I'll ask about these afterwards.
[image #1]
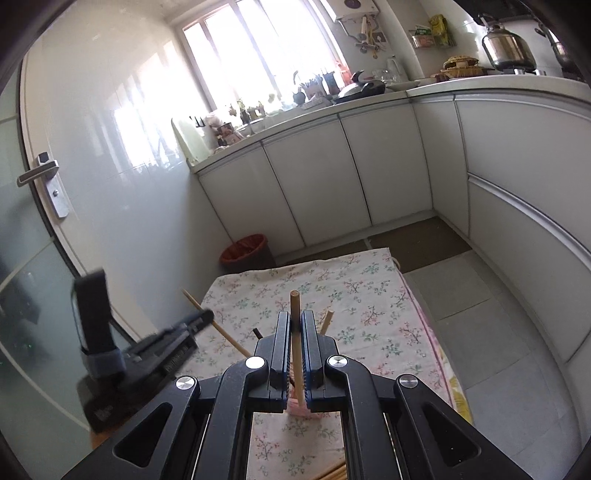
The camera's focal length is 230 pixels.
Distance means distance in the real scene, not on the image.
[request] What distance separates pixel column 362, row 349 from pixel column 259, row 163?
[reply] ~38.2 inches
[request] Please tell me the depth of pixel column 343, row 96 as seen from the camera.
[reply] ~39.3 inches
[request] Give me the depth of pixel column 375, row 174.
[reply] ~42.0 inches
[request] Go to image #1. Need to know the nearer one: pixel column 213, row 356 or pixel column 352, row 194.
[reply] pixel column 213, row 356
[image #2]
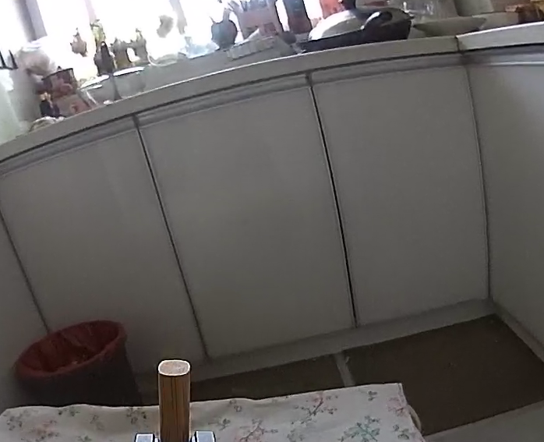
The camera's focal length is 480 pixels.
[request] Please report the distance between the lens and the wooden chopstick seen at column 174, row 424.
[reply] ~4.1 inches
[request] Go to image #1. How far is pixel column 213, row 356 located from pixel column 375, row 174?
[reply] ~42.3 inches
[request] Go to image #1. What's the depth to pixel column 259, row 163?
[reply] ~41.6 inches
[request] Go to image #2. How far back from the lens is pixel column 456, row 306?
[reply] ~49.1 inches
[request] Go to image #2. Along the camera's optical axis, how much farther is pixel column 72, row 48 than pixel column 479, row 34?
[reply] ~22.2 inches
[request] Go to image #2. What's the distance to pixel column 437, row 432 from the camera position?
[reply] ~35.6 inches
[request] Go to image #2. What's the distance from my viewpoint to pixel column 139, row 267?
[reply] ~43.9 inches
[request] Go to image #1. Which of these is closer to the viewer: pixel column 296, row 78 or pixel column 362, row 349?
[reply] pixel column 362, row 349
